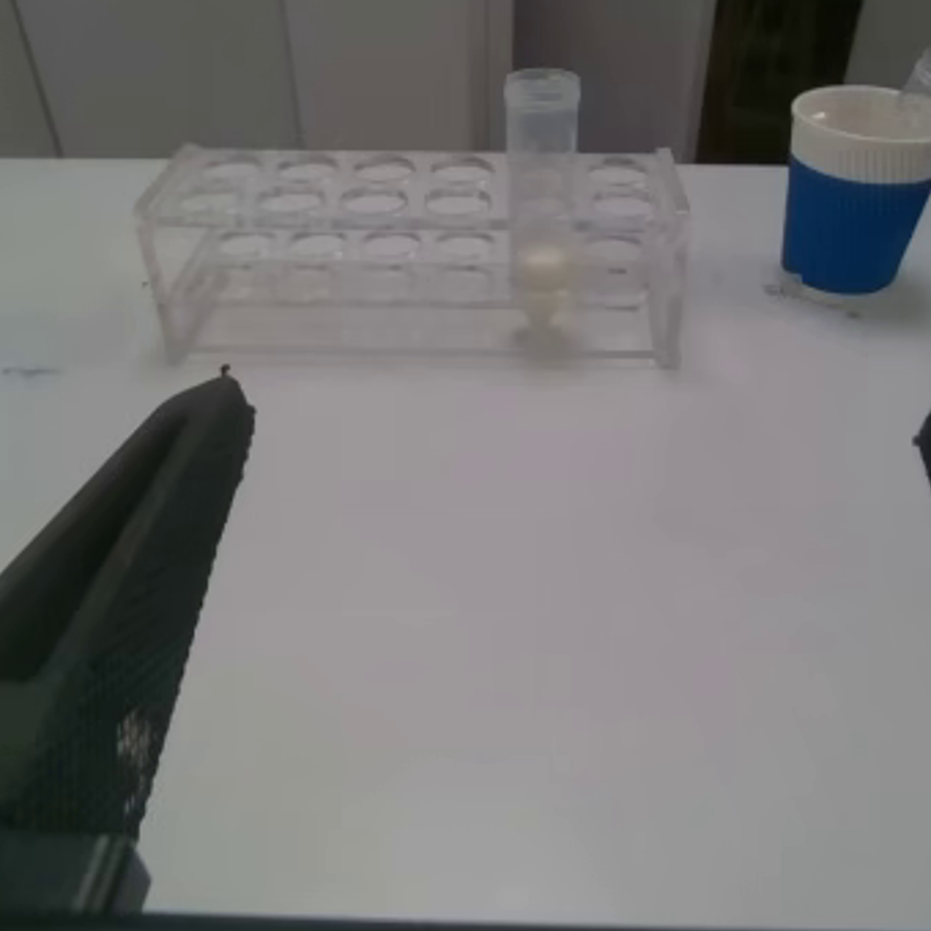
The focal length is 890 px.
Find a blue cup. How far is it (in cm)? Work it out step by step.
Location: (874, 132)
Endpoints: (864, 293), (878, 88)
Span in the image = √((878 - 864)² + (293 - 88)²) = 205 px
Actual span ≈ 10.2 cm
Distance from the camera = focal length × actual span / span in the image = 890 × 10.2 / 205 = 44.3 cm
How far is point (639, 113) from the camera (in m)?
1.222
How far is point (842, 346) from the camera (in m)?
0.429
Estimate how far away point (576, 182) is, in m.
0.391
